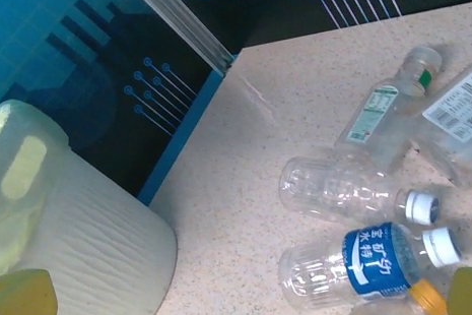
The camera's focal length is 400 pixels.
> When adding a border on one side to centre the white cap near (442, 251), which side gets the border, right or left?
right
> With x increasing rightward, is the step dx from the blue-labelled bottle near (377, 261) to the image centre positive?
no
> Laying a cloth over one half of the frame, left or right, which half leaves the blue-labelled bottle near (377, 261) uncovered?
left
